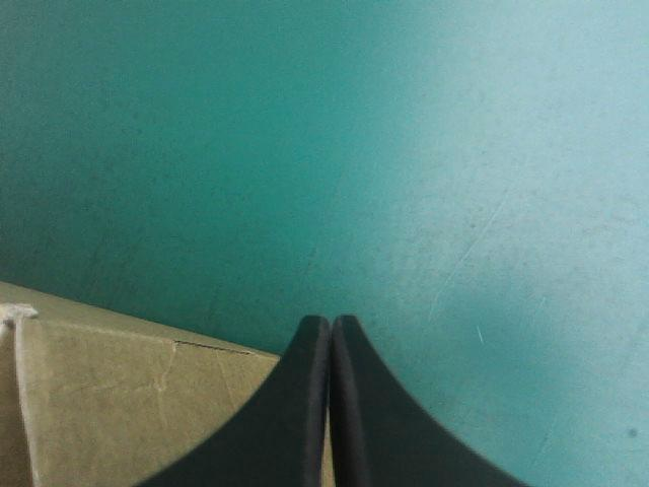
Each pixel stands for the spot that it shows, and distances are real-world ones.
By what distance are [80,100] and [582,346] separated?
363 mm

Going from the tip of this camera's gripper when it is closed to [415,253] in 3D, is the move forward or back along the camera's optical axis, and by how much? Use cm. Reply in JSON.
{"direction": "forward", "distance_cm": 15.1}

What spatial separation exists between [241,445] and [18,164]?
39.3 centimetres

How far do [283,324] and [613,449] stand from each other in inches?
6.84

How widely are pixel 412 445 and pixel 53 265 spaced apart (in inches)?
13.92

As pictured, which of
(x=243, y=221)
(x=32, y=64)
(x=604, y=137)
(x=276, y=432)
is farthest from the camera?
(x=32, y=64)

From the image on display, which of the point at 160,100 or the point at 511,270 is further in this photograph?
the point at 160,100

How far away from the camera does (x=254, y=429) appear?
73 millimetres

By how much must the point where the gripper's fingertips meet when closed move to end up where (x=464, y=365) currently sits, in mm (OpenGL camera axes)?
(71, -42, -135)

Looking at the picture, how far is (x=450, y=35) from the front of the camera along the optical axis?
286 mm

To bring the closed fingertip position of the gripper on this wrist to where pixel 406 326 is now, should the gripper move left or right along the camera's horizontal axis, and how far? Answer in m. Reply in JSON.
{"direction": "right", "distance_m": 0.043}

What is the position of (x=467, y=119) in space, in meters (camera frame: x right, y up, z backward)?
(0.079, 0.055, -0.275)

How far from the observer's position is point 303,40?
12.51 inches

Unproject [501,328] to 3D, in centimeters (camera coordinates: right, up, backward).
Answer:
(9.0, -5.4, -25.4)

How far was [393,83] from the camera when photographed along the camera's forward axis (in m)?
0.293

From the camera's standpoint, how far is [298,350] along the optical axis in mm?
99

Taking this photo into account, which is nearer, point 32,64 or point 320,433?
point 320,433

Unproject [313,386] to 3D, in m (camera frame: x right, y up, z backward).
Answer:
(-0.002, -0.029, -0.087)

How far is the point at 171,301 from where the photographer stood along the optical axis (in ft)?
1.055

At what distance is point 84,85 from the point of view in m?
0.375

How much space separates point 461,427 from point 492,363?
3.6 centimetres

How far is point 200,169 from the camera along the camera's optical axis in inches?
12.95

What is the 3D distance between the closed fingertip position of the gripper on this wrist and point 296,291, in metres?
0.172

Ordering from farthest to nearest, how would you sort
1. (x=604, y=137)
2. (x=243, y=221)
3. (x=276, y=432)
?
(x=243, y=221), (x=604, y=137), (x=276, y=432)

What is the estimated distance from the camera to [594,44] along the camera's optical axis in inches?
10.20

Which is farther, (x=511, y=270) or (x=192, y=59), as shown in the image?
(x=192, y=59)

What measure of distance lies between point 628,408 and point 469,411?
7.1 centimetres
